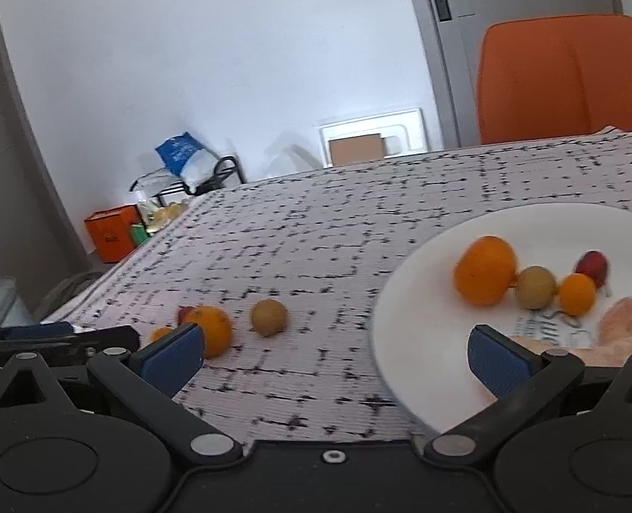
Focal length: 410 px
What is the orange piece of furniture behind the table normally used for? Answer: It is a chair, which is normally used for sitting on.
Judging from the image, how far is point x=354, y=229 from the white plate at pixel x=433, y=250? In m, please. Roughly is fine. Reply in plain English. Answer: Straight line: 0.13 m.
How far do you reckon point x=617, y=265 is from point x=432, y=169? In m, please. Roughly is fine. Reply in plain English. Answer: Estimated: 0.29 m.
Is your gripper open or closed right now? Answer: My gripper is open, with a wide gap between its two blue-padded fingers.
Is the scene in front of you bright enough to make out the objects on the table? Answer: Yes, the scene is lit well enough to make out the objects on the table.
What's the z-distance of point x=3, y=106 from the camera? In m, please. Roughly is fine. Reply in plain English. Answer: 1.96 m, roughly.
